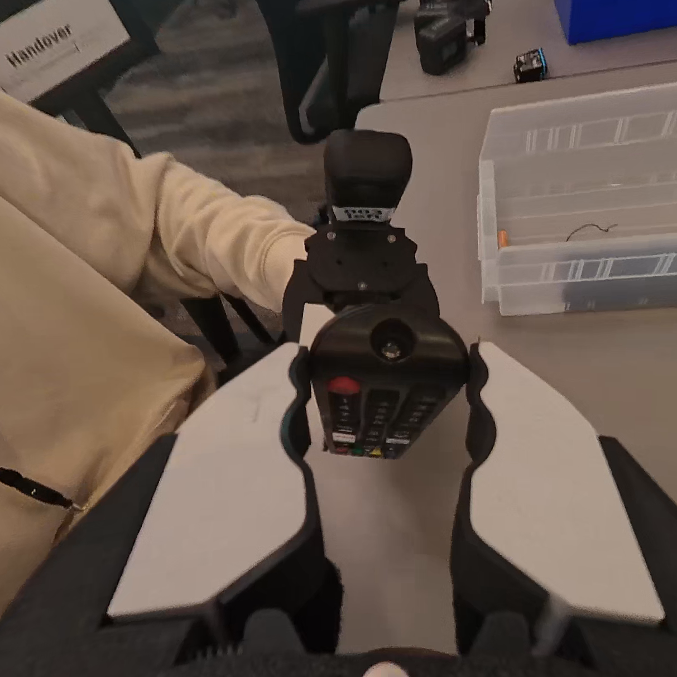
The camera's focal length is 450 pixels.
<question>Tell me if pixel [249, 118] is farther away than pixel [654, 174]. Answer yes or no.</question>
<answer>yes</answer>
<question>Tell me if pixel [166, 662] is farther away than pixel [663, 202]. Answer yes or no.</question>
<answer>no</answer>
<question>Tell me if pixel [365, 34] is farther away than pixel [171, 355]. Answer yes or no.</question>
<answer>yes</answer>
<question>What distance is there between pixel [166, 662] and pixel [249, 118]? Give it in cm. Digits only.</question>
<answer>265.9</answer>
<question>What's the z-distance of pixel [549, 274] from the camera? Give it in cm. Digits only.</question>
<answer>38.7</answer>
